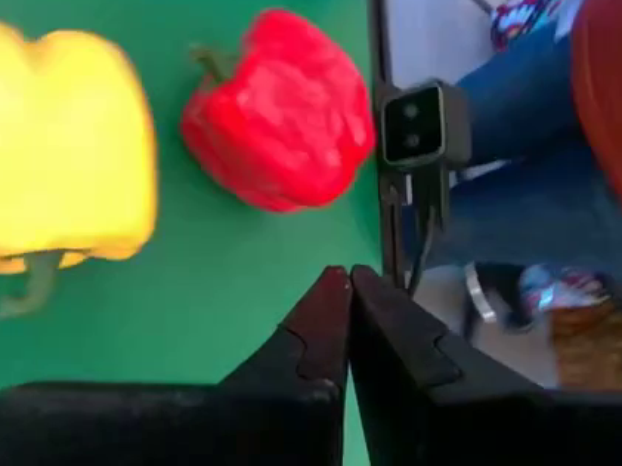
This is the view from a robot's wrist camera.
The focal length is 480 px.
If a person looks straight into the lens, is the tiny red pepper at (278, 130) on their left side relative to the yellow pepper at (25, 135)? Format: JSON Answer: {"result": "yes"}
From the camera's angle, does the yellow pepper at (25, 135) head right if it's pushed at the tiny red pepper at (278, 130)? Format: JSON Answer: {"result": "yes"}
